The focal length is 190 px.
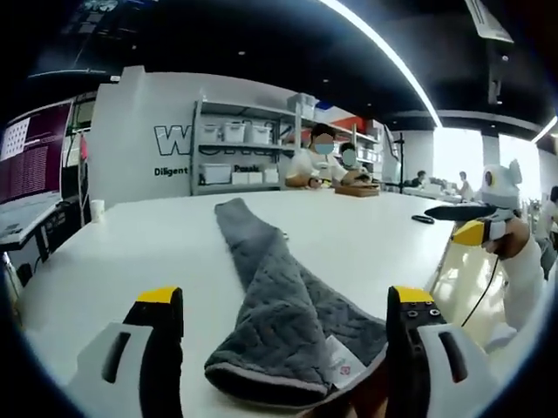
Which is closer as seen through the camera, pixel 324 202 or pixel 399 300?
pixel 399 300

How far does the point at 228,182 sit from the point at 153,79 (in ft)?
7.033

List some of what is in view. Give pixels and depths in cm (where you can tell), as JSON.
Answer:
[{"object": "white table", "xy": [375, 244], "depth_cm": 41.5}, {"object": "wooden box", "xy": [357, 190], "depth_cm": 126.8}, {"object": "small white label", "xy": [343, 366]}, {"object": "grey quilted towel", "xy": [261, 261]}]

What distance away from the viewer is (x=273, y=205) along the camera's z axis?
856 mm

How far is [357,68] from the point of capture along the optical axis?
2.281 meters

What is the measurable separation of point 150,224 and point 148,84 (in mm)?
2784

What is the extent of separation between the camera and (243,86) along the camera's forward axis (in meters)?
2.644

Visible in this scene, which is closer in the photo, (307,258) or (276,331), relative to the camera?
(276,331)

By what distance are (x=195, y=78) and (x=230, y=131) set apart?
1.325 m

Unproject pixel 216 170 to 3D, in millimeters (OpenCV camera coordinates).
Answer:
(-890, -520, 2360)

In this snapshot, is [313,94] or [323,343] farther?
[313,94]

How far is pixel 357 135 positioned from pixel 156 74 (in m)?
4.047

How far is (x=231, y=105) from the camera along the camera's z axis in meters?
2.152

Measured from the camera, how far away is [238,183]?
2506mm

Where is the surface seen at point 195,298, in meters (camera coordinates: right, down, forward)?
(-0.119, 0.123, 0.212)

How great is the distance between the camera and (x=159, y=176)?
224.5cm

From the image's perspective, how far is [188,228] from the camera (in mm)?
488

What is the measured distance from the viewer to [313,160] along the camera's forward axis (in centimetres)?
173.2
